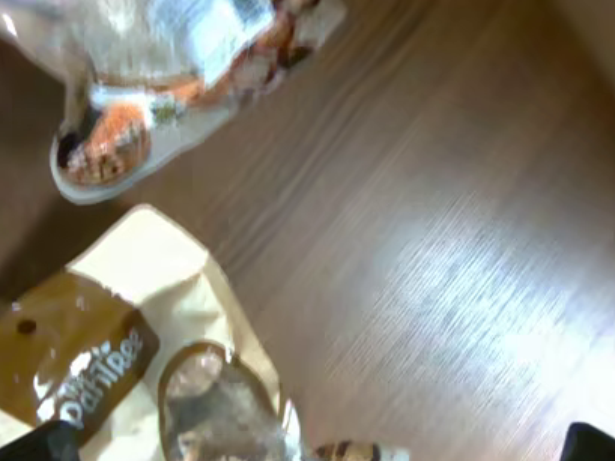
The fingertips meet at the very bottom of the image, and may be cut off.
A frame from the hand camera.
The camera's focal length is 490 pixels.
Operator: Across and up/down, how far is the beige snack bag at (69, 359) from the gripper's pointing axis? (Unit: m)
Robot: Go 0.11 metres to the left and 0.06 metres down.
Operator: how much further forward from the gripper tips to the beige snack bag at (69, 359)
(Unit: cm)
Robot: Looks like 11 centimetres.
